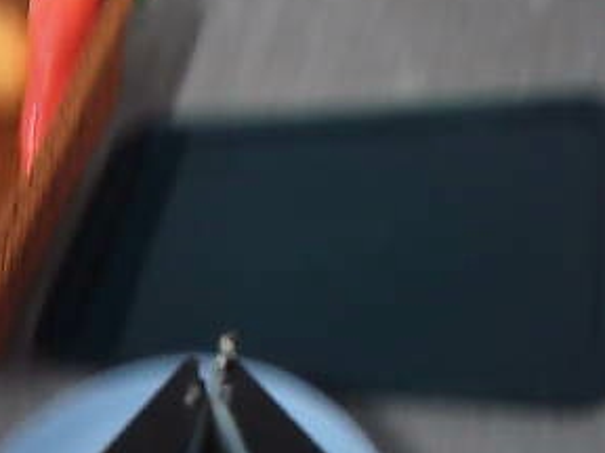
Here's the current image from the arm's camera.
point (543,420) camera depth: 36.0 centimeters
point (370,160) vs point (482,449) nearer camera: point (482,449)
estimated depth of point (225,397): 11.5 centimeters
